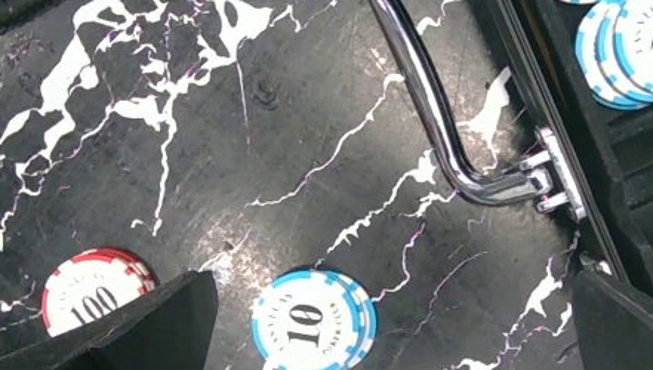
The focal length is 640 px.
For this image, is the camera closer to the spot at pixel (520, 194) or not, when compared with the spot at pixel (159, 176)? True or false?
true
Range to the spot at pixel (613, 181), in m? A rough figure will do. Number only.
0.19
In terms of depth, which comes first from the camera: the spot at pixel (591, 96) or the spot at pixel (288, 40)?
spot at pixel (591, 96)
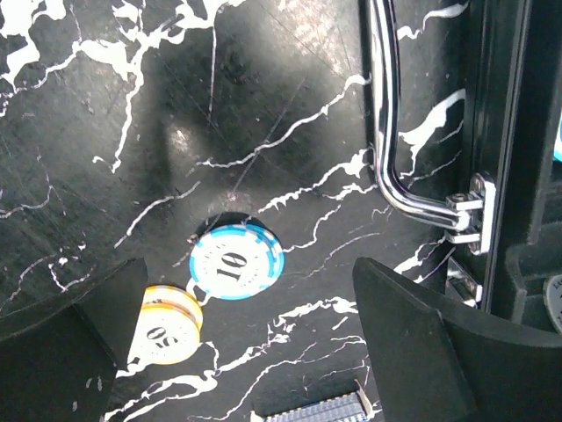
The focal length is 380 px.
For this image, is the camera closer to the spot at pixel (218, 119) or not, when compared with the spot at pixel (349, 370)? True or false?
true
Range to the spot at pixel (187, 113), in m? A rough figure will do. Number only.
0.15
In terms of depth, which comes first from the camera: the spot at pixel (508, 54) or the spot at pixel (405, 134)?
spot at pixel (508, 54)
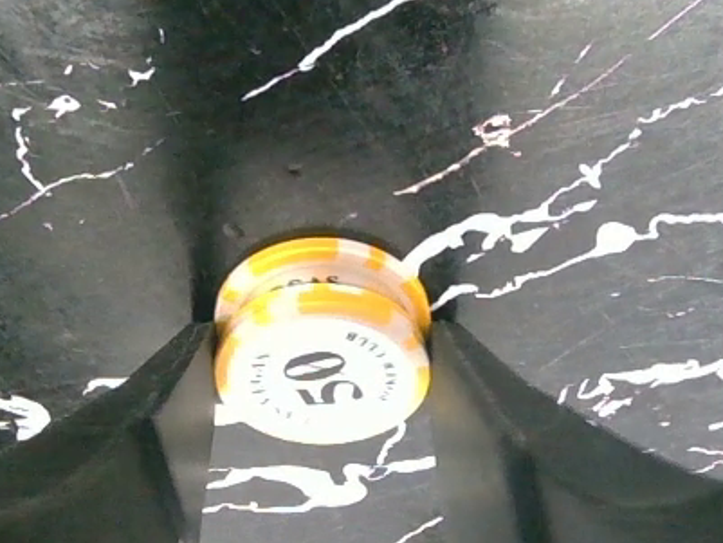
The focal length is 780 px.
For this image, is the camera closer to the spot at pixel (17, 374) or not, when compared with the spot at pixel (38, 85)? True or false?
false
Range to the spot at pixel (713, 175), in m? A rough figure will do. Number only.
0.13
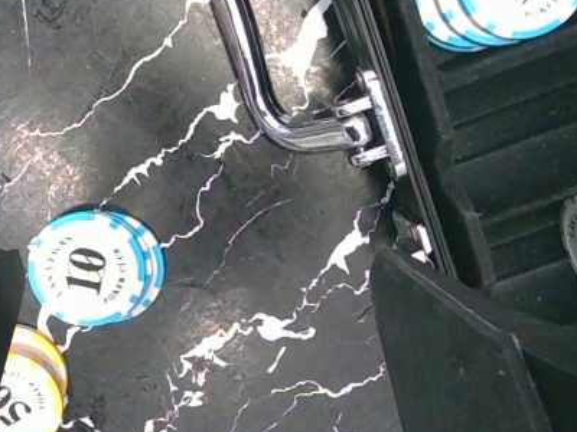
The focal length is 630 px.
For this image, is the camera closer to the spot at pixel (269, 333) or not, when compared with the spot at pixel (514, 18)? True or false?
false
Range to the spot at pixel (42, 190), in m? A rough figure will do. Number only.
0.21
